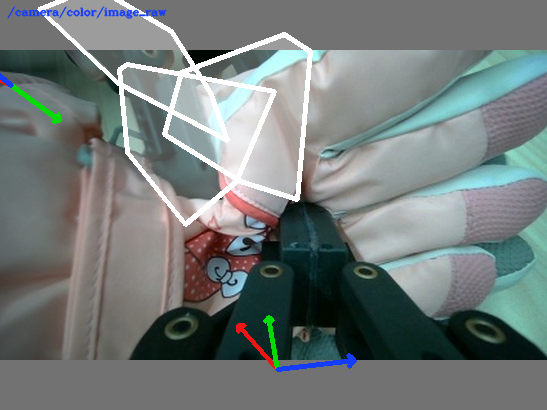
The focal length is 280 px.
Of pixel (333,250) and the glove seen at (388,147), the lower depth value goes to pixel (333,250).
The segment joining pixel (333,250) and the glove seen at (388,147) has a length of 2 inches.
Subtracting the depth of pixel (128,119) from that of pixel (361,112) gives -4 inches.
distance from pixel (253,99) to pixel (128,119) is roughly 5 inches
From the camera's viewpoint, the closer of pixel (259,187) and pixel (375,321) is pixel (375,321).
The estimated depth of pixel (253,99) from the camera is 4 inches.
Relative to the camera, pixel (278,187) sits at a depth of 4 inches.
